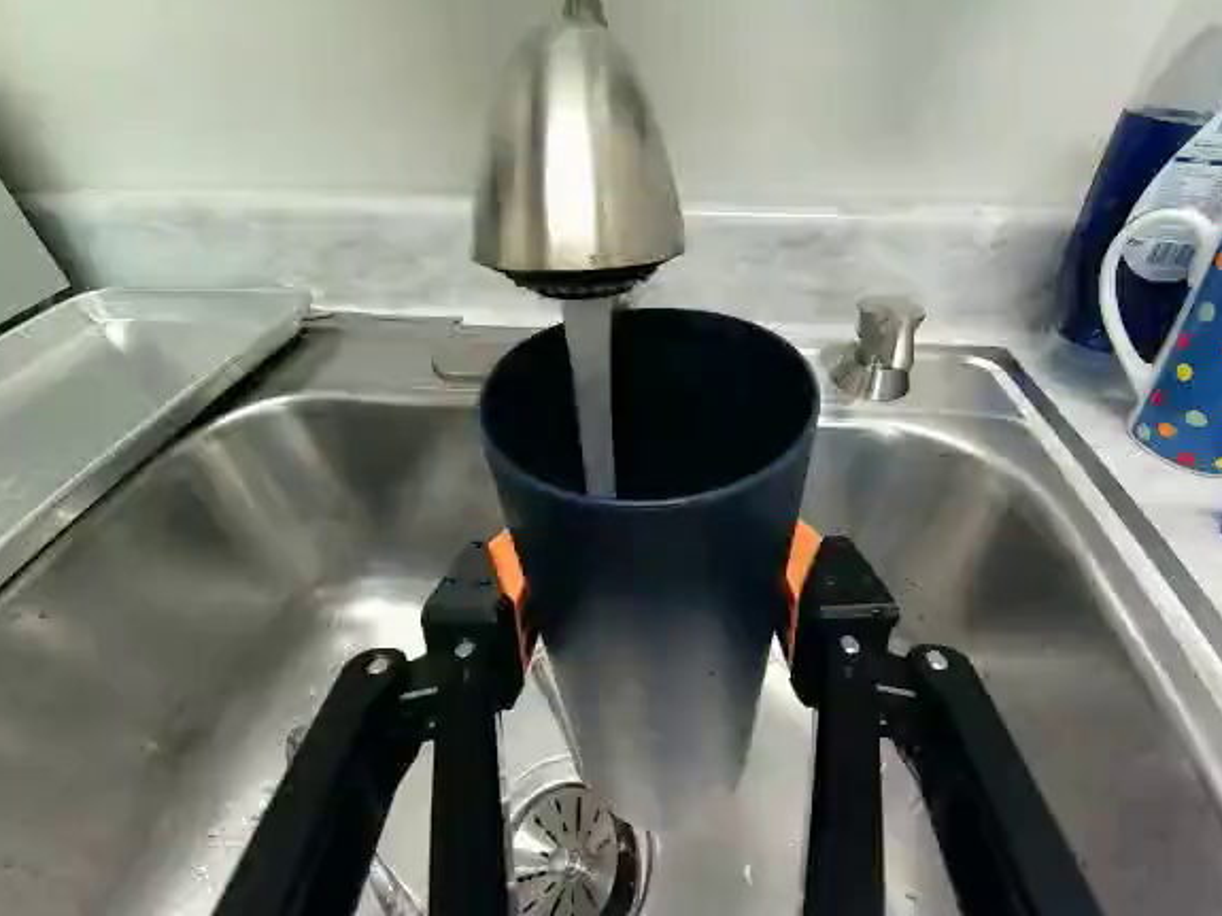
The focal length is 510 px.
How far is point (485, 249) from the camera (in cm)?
11.7
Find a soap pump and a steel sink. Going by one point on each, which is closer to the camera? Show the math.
Soap pump: pixel (883, 349), depth ≈ 33.1 cm
Steel sink: pixel (358, 515), depth ≈ 40.7 cm
Compare the depths: 33.1 < 40.7
Closer: soap pump
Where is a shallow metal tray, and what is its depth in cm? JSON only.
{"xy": [113, 406], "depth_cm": 35.3}
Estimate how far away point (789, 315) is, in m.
0.420
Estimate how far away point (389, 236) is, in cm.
41.6
